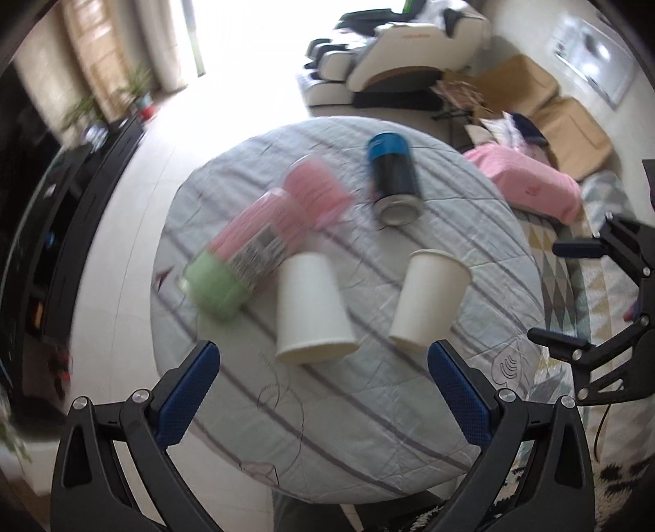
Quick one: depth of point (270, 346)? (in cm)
Measured from the camera, point (270, 346) is 24.3 cm away.
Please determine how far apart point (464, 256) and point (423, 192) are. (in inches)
Straight-line distance, point (464, 256) to point (423, 192): 4.3 in.
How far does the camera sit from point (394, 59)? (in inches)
The range from the camera to point (394, 59) is 44.2 in.
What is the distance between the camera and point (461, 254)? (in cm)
Point (461, 254) appears at a camera distance of 29.9 cm.
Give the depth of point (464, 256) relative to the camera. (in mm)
Point (464, 256) is at a depth of 298 mm.
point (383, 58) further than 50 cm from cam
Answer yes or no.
yes
